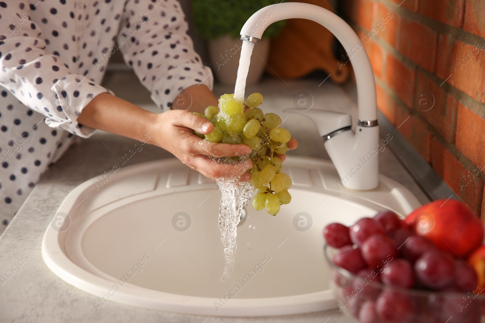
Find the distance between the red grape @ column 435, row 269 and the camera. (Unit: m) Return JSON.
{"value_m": 0.464}

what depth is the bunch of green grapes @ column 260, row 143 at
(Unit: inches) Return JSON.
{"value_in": 26.9}

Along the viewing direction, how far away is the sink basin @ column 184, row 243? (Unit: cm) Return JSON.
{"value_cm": 79.9}

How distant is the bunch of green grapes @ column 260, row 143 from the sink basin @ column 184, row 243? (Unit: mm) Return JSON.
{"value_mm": 186}

